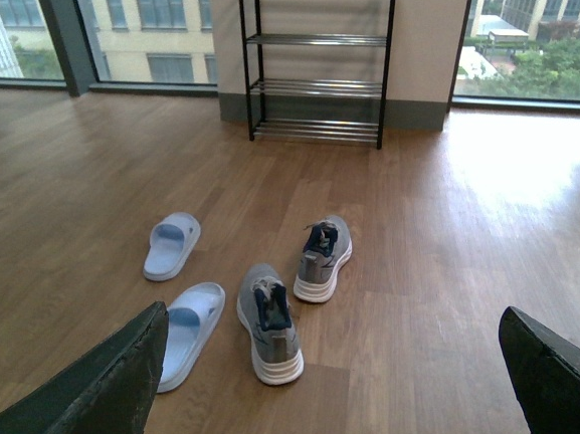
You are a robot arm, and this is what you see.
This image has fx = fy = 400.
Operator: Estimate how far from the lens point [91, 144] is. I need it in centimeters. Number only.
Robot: 160.9
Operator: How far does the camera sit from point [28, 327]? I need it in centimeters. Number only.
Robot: 78.2
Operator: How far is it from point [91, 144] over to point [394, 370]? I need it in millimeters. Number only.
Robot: 1449
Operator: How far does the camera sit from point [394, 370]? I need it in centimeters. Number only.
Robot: 68.3
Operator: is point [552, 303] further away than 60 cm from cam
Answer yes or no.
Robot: yes
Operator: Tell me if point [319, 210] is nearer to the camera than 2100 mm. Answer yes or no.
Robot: yes
